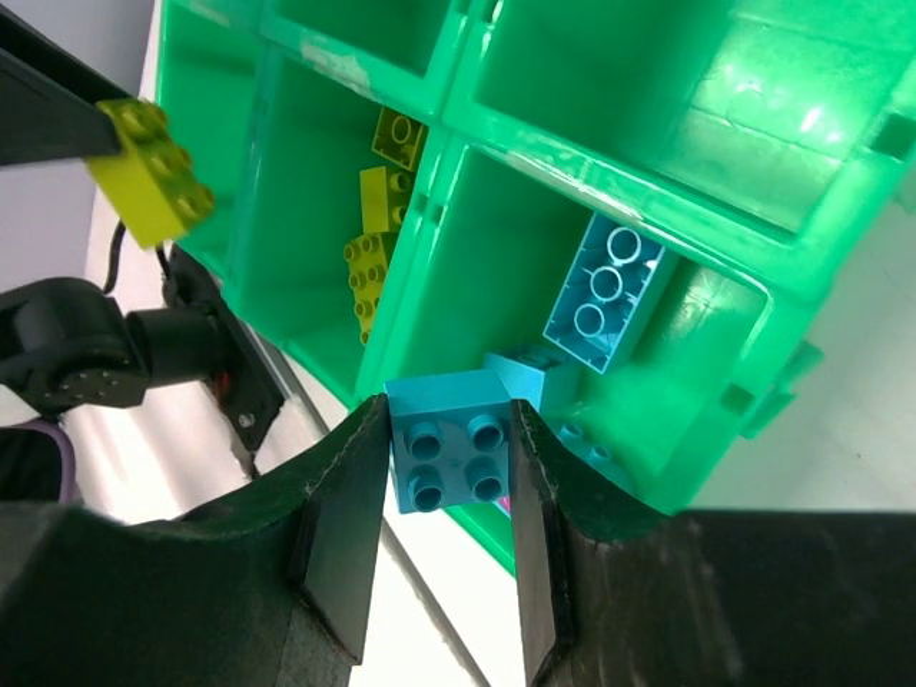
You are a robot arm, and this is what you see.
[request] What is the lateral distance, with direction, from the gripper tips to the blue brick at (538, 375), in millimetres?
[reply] 33 mm to the right
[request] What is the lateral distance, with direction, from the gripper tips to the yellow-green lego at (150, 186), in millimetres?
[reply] 107 mm to the left
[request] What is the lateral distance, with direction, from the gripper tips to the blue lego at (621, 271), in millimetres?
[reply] 62 mm to the right
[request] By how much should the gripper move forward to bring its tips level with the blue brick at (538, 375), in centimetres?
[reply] 5.4 cm
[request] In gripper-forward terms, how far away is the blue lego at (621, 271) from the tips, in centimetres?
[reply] 7.5 cm
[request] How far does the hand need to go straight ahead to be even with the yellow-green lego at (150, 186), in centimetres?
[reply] 8.4 cm
